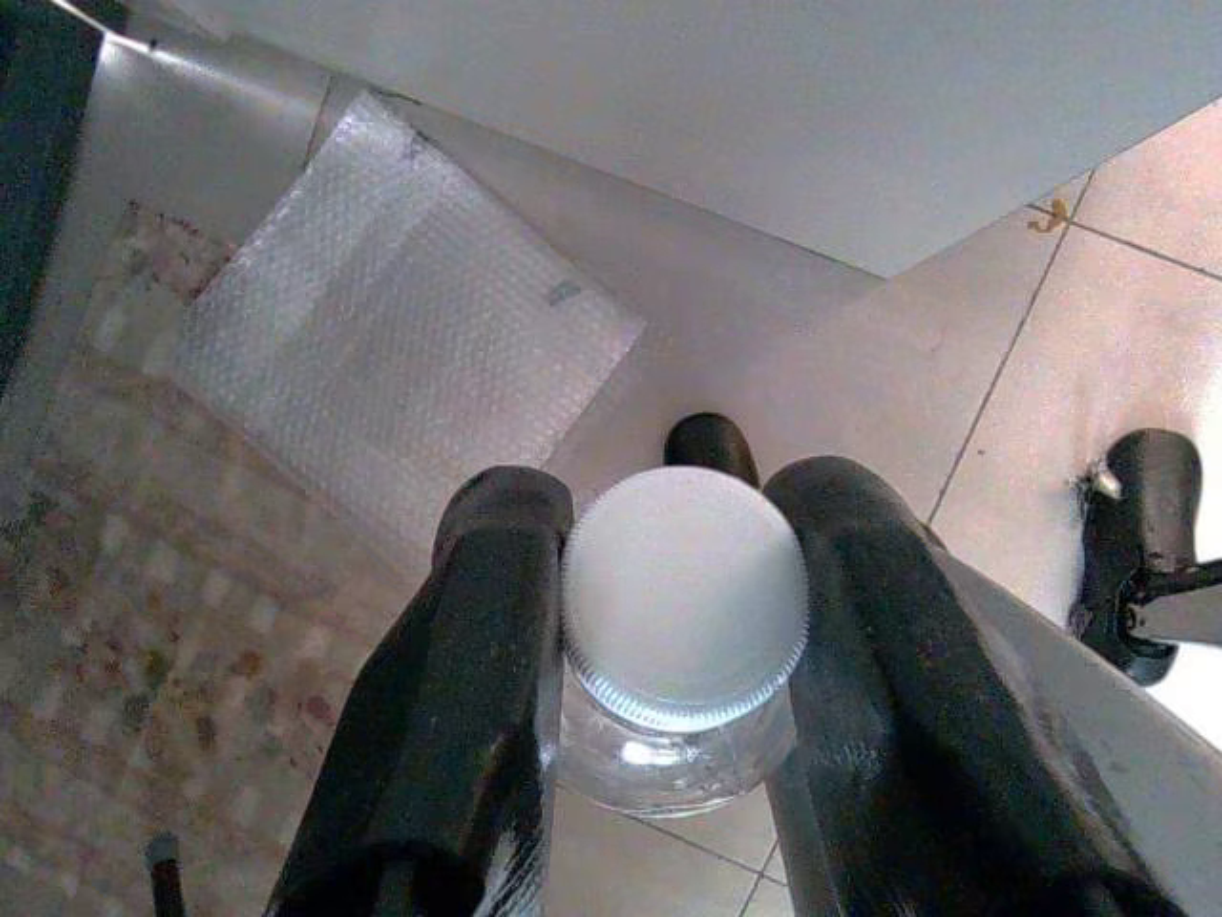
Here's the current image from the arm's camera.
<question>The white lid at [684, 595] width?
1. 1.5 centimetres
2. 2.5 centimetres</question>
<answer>2. 2.5 centimetres</answer>
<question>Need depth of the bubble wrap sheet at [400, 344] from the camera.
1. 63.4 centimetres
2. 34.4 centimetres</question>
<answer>1. 63.4 centimetres</answer>
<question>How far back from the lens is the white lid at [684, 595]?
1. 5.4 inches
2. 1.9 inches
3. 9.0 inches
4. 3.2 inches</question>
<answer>4. 3.2 inches</answer>
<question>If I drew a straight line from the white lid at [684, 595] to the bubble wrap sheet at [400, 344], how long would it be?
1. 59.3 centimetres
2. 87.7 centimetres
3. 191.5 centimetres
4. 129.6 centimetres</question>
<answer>1. 59.3 centimetres</answer>
